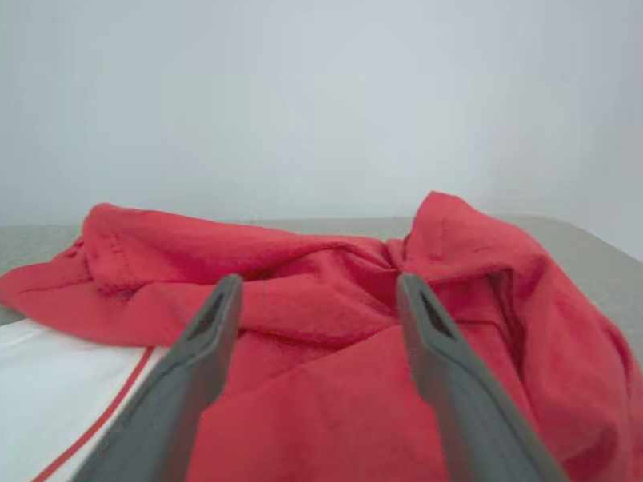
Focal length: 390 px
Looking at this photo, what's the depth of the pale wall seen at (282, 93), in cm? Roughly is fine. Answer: 51
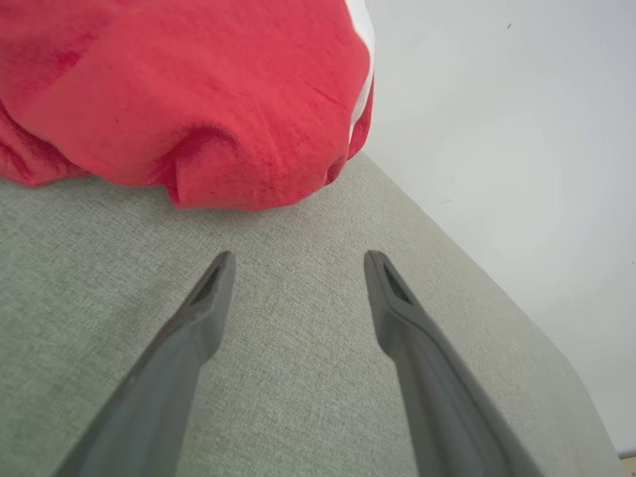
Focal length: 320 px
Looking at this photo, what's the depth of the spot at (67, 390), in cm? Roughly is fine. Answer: 10
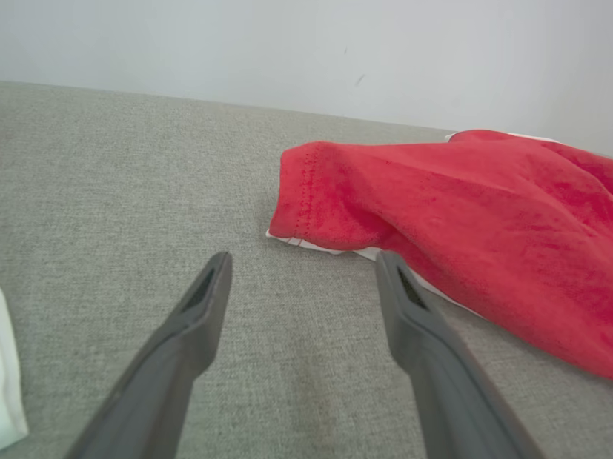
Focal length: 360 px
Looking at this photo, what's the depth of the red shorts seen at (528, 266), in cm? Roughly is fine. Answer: 17
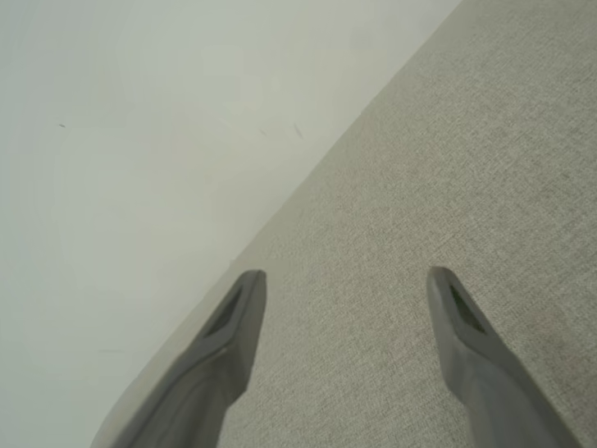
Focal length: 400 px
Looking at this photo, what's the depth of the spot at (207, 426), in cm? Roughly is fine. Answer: 8
